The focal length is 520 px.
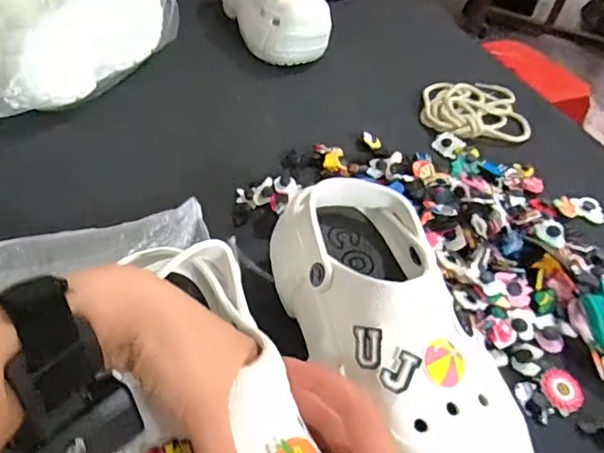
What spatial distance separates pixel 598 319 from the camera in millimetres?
440

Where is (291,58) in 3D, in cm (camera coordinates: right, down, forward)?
(-1.6, -22.6, 68.8)

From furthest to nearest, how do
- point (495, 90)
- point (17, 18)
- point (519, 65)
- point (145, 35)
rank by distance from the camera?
point (519, 65) → point (495, 90) → point (145, 35) → point (17, 18)

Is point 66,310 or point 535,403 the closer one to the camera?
point 66,310

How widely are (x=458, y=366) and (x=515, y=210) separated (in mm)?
259

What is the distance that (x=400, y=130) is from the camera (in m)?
0.636

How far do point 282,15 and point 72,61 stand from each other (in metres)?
0.273

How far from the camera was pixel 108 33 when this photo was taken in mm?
575

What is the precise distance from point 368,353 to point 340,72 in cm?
48.7

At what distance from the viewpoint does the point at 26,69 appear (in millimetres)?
494

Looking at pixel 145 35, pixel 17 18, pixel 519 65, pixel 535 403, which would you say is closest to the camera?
pixel 535 403

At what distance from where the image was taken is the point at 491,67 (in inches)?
29.77

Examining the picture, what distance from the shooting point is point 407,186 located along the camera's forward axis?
0.526m

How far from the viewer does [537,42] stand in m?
2.444

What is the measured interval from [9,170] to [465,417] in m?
0.451

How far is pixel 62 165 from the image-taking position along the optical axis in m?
0.509

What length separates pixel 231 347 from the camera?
0.259m

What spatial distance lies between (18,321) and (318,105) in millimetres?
511

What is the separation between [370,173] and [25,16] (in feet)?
1.448

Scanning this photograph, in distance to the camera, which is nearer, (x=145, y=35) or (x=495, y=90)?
(x=145, y=35)

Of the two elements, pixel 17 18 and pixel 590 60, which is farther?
pixel 590 60

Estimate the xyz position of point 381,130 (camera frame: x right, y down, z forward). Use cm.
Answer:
(9.1, -11.6, 63.2)

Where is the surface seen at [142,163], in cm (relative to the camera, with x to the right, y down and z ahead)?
(-17.2, -6.9, 54.1)
